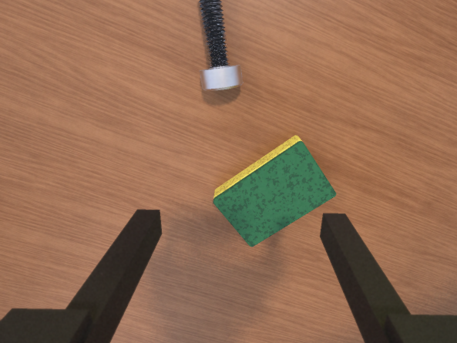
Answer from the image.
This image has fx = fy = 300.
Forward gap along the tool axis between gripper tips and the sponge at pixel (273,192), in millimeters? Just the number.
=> 95
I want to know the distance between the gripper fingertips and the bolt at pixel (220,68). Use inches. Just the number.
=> 4.4
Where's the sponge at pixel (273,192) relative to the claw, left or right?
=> right
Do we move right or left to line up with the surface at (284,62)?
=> right
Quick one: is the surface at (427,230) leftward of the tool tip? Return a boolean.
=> False
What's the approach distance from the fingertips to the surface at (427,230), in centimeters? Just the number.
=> 12.6
